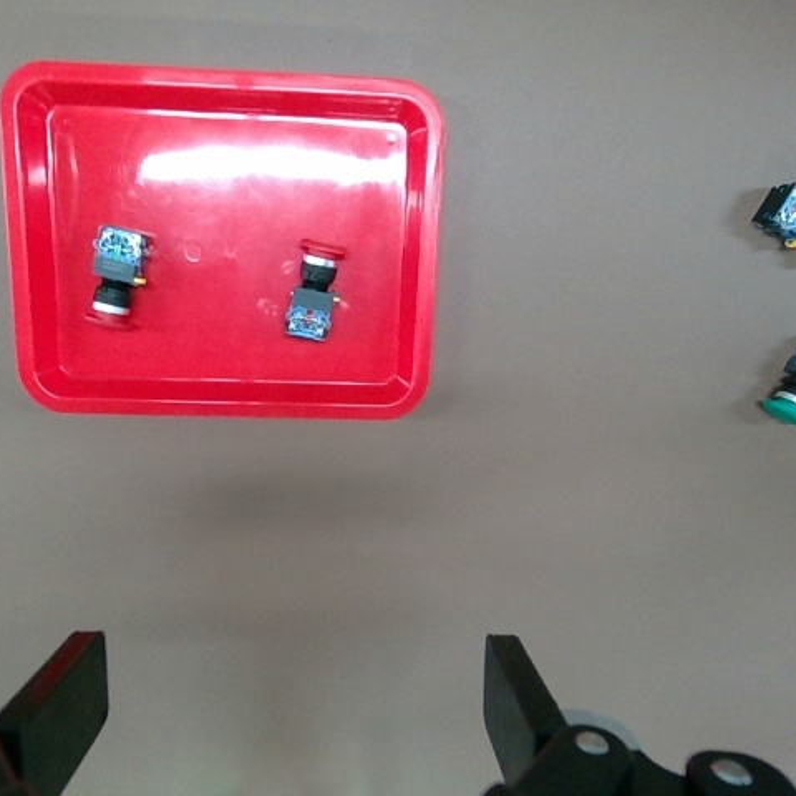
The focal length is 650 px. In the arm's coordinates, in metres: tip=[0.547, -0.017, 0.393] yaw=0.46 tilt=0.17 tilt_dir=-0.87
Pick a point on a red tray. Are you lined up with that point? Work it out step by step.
Red tray: pixel (224, 165)
Where the gripper would land: (306, 362)
Error right in the image ≈ -0.061 m
Error up in the image ≈ 0.162 m
Image right, in the arm's axes = (cos(yaw), sin(yaw)) = (cos(0.46), sin(0.46)) = (0.896, 0.444)
Image up, in the arm's axes = (-sin(yaw), cos(yaw)) = (-0.444, 0.896)
Move = error right * image right + error up * image up = -0.061 * (0.896, 0.444) + 0.162 * (-0.444, 0.896) = (-0.127, 0.118) m
Target = tip + move = (0.547, -0.017) + (-0.127, 0.118) = (0.420, 0.101) m
Distance to move = sqrt((-0.127)^2 + 0.118^2) = 0.173 m
Lined up (within 0.02 m)? 0.173 >= 0.02, so no
